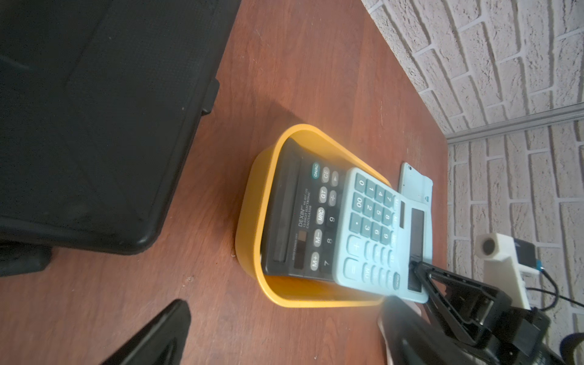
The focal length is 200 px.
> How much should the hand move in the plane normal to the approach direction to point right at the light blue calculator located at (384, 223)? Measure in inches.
Right by 4.6 in, then down by 2.3 in
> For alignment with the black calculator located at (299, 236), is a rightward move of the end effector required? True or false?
True
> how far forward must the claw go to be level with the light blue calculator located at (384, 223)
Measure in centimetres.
13.9 cm
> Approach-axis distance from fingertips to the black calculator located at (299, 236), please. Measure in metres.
0.093 m
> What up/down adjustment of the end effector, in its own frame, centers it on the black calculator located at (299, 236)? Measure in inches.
Down by 1.5 in
